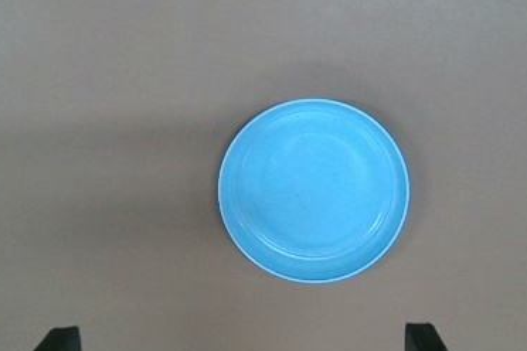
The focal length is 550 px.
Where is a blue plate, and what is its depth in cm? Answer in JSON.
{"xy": [312, 174], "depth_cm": 58.9}
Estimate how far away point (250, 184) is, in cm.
59.1
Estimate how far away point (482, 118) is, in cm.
57.2
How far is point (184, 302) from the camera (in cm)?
62.5
